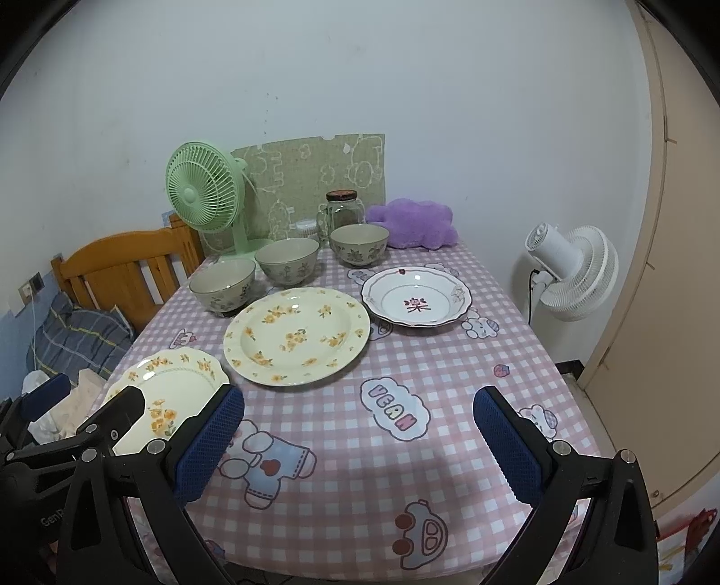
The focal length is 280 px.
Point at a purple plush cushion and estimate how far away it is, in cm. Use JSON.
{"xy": [412, 224], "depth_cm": 63.1}
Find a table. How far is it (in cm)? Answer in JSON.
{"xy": [473, 360], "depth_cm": 35.0}
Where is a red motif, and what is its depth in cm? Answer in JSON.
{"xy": [416, 296], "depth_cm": 47.6}
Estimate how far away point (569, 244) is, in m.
0.56
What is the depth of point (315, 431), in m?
0.28
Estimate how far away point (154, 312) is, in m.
0.86
